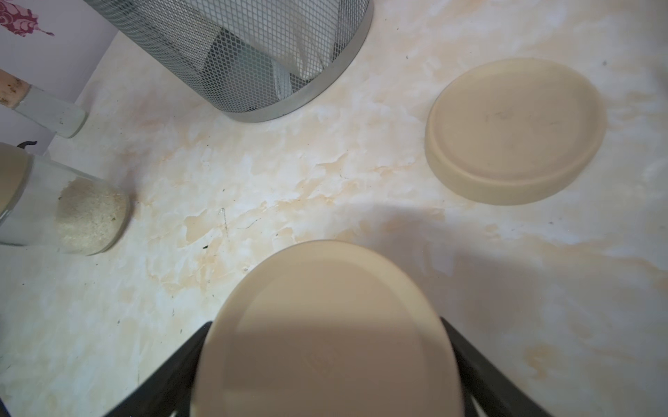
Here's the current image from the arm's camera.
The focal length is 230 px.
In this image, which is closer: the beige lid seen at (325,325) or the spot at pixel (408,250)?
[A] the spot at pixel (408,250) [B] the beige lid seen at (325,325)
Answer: B
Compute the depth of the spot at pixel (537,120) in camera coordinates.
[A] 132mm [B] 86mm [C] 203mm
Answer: A
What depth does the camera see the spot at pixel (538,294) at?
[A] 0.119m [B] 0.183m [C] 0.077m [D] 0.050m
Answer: A
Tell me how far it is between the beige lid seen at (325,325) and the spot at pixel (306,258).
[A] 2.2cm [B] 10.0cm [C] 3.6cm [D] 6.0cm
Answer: A
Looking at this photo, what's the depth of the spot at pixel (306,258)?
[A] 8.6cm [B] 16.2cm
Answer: A
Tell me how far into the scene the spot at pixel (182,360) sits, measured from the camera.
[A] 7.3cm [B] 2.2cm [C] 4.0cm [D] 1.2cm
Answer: A
